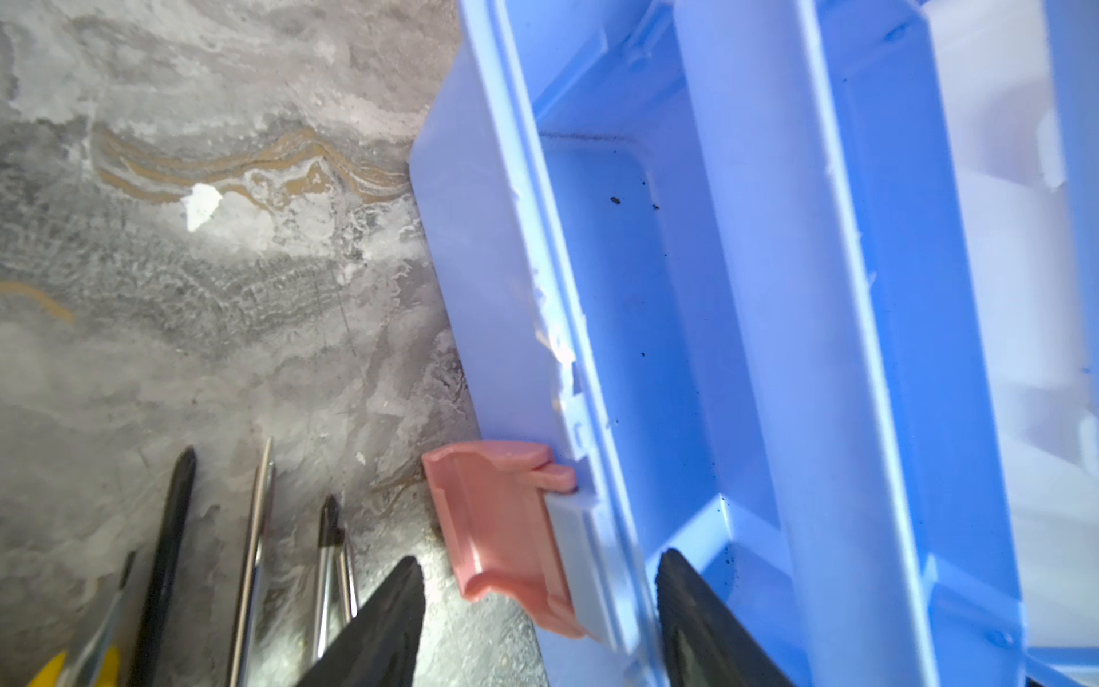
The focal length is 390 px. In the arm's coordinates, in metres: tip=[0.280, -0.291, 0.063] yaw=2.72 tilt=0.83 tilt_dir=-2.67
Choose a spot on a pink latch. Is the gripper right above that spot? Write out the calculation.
Pink latch: pixel (482, 537)
Where the gripper would land: (536, 576)
Offset right in the image ≈ 0.003 m
Offset up in the image ≈ 0.000 m
Image right, in the arm's axes = (cos(yaw), sin(yaw)) = (cos(2.72), sin(2.72)) = (-0.912, 0.409)
Image up, in the arm's axes = (-sin(yaw), cos(yaw)) = (-0.409, -0.912)
Move = offset right × image right + offset up × image up = 0.003 × (-0.912, 0.409) + 0.000 × (-0.409, -0.912) = (-0.003, 0.001) m
Goal = tip + move = (0.280, -0.291) + (-0.003, 0.001) = (0.277, -0.290) m
Length of the move = √((-0.003)² + 0.001²) = 0.003 m
Lined up (within 0.02 m)? 0.003 < 0.02, so yes
